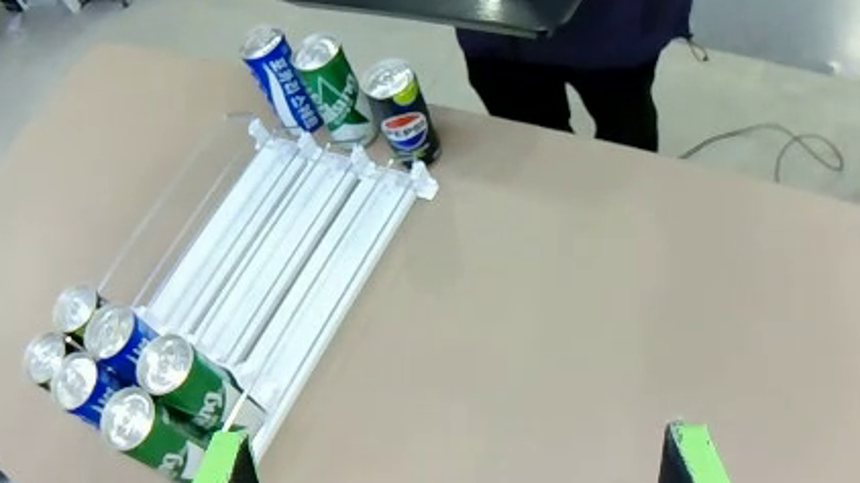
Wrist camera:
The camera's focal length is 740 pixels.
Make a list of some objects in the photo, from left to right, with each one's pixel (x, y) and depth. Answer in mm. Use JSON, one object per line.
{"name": "blue soda can", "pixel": [82, 388], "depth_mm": 535}
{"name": "blue soda can", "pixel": [115, 337], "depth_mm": 555}
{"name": "green soda can", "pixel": [131, 422], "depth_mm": 507}
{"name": "green soda can", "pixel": [194, 388], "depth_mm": 535}
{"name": "white can rack", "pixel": [263, 272], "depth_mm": 734}
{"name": "blue soda can", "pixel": [267, 54], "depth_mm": 746}
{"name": "green soda can", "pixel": [337, 94], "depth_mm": 741}
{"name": "black soda can", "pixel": [402, 115], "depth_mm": 706}

